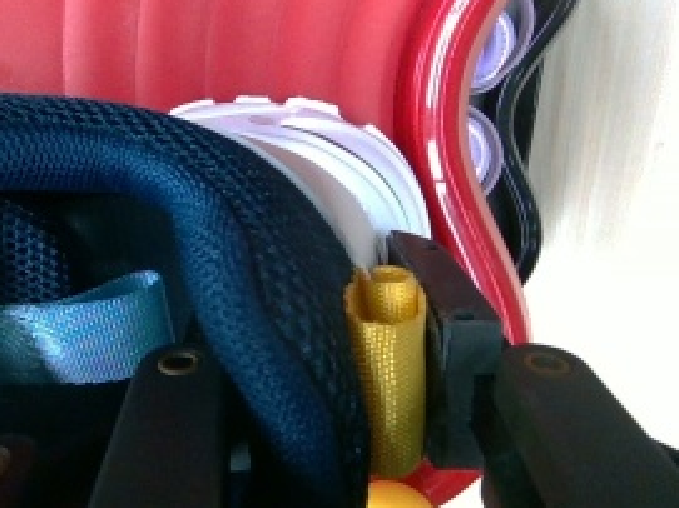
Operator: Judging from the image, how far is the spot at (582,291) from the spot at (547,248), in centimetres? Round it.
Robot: approx. 4 centimetres
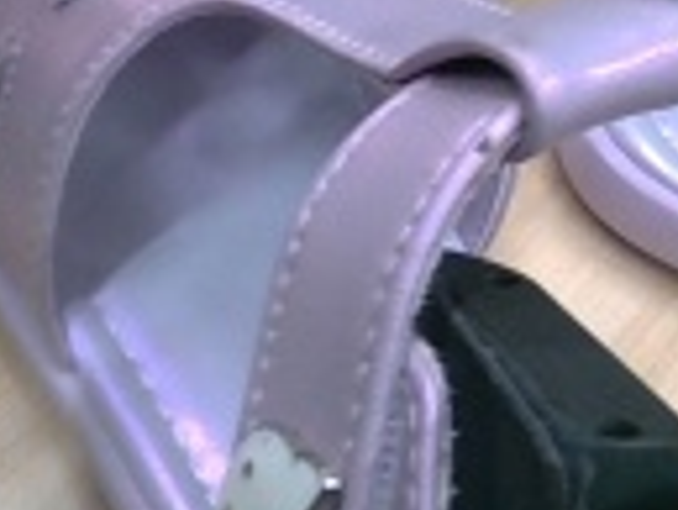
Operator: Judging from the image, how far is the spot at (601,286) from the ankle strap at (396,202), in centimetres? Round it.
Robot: approx. 10 centimetres
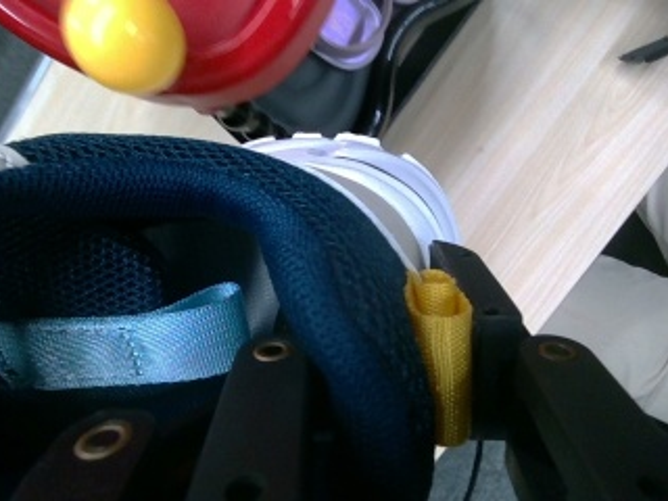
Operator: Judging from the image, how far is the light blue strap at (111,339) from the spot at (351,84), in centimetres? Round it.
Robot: approx. 30 centimetres
